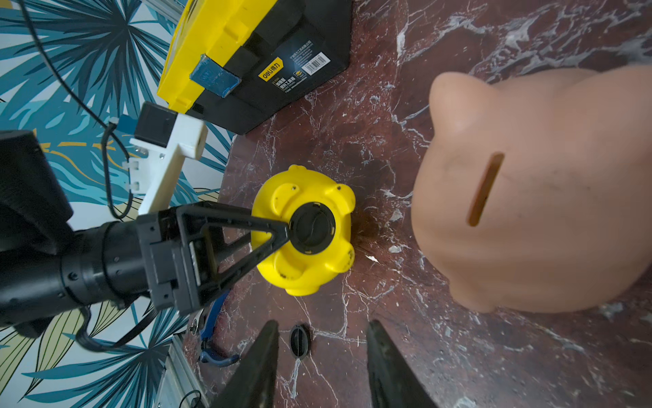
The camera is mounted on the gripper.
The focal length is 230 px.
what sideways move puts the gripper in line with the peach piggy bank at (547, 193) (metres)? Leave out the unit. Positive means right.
+0.087
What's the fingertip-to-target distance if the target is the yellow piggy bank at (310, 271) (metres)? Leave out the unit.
0.107
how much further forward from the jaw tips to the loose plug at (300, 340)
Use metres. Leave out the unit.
0.121
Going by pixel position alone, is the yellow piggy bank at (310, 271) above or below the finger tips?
above
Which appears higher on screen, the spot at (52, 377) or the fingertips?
the fingertips
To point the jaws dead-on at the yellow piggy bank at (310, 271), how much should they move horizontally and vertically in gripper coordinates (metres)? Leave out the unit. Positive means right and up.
[-0.010, -0.054]
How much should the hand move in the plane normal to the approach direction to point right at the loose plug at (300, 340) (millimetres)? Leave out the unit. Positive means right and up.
[-27, -186]
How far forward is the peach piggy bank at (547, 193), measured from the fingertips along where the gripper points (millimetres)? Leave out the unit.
18
